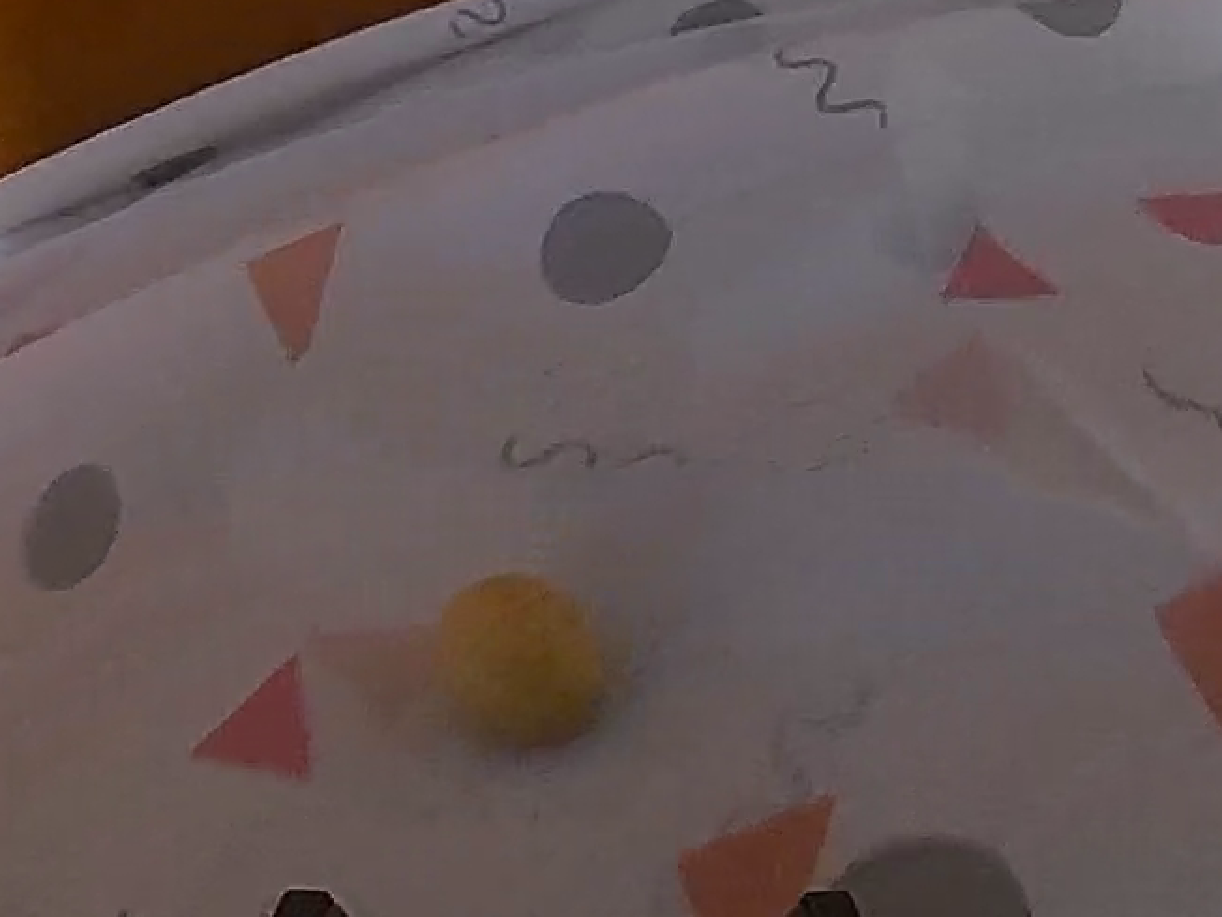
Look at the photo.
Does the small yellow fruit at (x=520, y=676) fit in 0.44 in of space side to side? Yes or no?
no
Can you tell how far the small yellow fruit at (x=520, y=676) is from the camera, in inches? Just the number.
7
